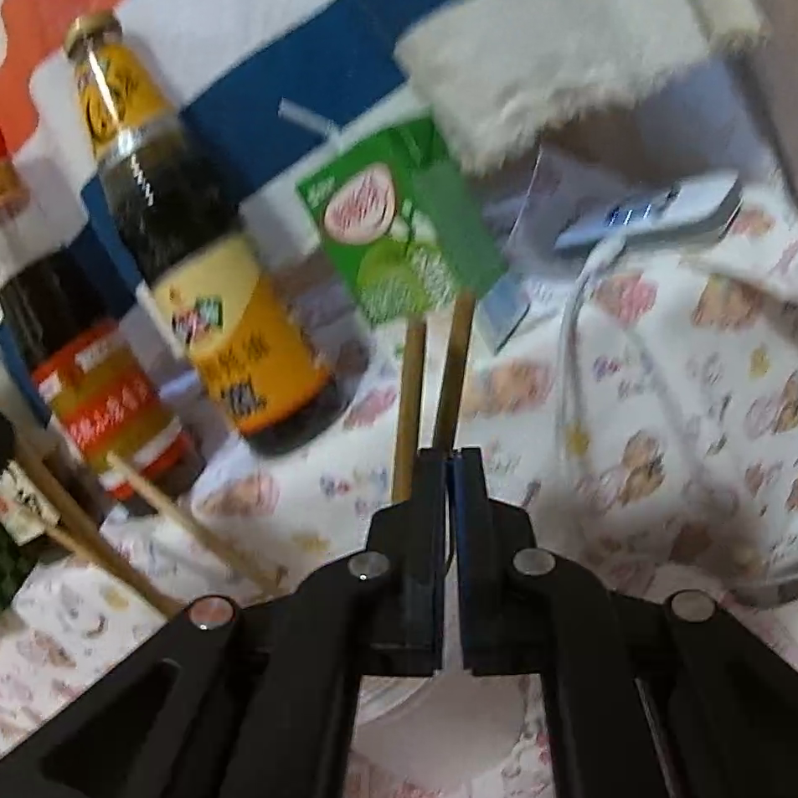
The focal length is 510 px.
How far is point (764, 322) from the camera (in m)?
0.226
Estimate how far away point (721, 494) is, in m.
0.226
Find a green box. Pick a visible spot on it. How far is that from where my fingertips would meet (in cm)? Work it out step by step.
Where the fingertips would meet: pixel (451, 470), depth: about 12.9 cm
Green box: pixel (392, 208), depth: about 21.0 cm
Forward = object depth - fingertip depth = 21.0 - 12.9 = 8.1 cm
Right of the fingertips: about -2.4 cm
Down from the fingertips: about -8.7 cm
Total distance = sqrt(forward^2 + right^2 + down^2) = sqrt(8.1^2 + (-2.4)^2 + (-8.7)^2) = 12.1 cm
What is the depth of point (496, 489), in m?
0.224
